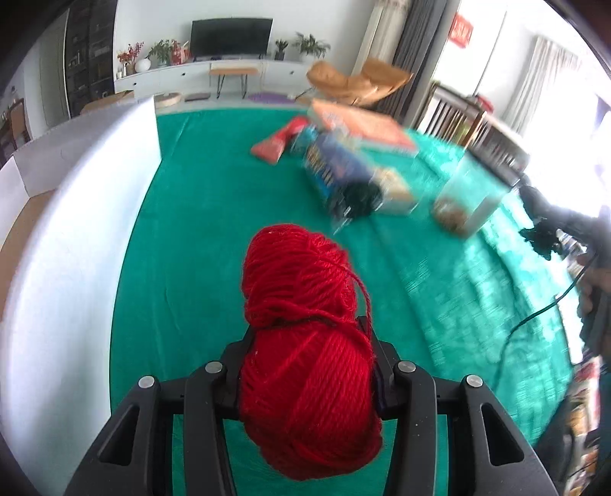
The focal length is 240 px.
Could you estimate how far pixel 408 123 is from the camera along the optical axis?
208.2 cm

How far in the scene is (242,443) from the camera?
113mm

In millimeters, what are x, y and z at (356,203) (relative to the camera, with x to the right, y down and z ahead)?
(47, -58, 227)

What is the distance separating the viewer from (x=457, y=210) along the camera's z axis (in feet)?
0.880

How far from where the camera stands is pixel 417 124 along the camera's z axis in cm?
201.0

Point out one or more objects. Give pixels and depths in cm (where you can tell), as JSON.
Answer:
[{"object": "green tablecloth", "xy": [199, 229], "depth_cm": 20.6}, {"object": "white box wall", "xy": [76, 244]}, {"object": "red yarn skein", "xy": [306, 355], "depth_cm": 7.2}, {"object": "blurred plastic-wrapped package", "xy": [344, 179], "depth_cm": 21.5}]

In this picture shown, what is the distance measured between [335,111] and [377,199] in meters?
0.304

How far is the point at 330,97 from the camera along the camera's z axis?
157.1 centimetres

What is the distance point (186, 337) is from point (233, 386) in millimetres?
101

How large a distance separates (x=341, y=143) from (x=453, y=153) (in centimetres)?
51.6

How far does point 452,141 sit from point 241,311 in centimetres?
243.8

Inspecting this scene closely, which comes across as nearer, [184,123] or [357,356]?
[357,356]

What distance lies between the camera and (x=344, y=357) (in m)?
0.073

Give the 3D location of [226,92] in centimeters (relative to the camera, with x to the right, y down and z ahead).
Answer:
(-88.5, -180.7, 191.4)

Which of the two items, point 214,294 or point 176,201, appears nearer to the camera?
point 214,294

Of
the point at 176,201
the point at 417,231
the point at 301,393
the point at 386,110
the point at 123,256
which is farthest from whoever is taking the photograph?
the point at 386,110

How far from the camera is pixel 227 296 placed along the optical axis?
174 mm

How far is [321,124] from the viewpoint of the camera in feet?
1.210
